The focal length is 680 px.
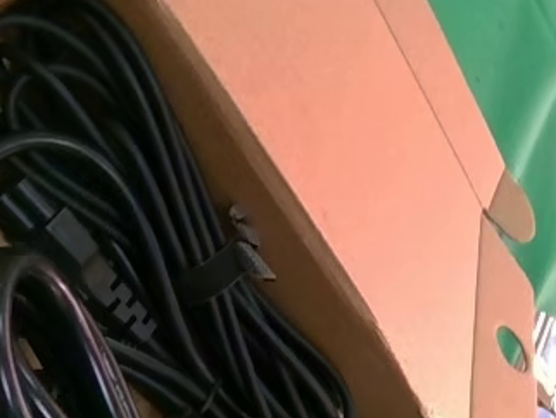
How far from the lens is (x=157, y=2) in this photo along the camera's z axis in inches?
7.46

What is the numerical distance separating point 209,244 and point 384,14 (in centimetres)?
18.8

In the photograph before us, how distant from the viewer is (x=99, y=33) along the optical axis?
194 mm

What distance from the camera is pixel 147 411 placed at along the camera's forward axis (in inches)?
8.60

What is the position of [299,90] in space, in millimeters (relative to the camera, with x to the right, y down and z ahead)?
(7, -42, 246)

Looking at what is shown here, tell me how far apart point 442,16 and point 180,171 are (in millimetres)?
250

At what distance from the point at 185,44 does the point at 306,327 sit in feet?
0.361

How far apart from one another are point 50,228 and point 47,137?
0.026m

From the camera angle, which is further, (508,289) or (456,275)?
(508,289)

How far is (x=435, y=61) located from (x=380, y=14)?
5.5 centimetres

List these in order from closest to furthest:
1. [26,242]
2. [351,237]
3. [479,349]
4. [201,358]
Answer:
[26,242]
[201,358]
[351,237]
[479,349]

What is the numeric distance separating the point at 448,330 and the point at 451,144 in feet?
0.417

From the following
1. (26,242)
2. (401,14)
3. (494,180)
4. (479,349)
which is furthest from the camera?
(494,180)

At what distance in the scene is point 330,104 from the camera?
0.264 m

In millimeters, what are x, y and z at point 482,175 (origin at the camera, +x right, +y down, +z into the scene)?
(121, -20, 406)

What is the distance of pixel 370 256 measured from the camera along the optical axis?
0.252m

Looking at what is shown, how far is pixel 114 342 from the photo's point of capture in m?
0.202

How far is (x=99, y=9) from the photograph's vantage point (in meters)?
0.191

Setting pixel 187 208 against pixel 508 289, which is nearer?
pixel 187 208

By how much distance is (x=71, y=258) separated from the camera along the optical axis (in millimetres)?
195

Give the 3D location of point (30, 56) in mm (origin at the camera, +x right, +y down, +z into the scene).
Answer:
(-71, -44, 192)

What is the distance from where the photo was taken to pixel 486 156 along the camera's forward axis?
1.358 ft

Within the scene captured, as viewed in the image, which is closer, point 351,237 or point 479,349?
point 351,237
